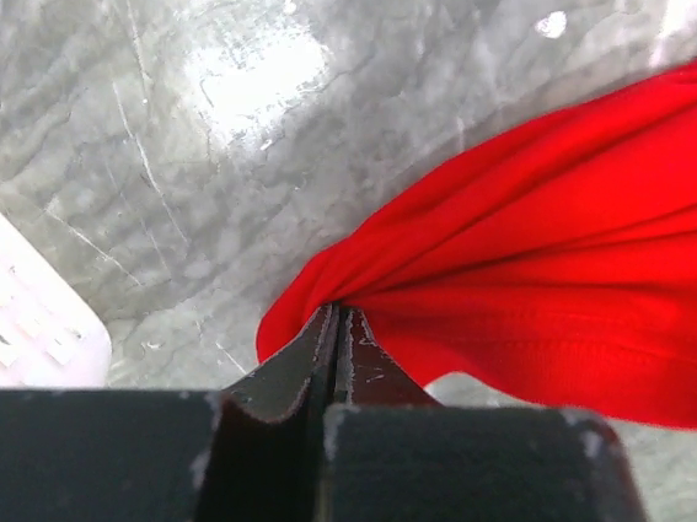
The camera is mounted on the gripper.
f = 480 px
Query: How far is the surface at x=316, y=65 to the surface at x=119, y=146 (centimeters)?
Result: Roughly 6.4 centimetres
Query: what's the real distance the surface at x=124, y=151 to the surface at x=616, y=249
Measure in centimeters.
Result: Roughly 15.2 centimetres
Query: Range to the surface at x=543, y=74 (centimeters)?
Result: Roughly 13.2 centimetres
Query: Camera-to-surface at x=616, y=249 range (centimeters)?
Result: Roughly 14.4 centimetres
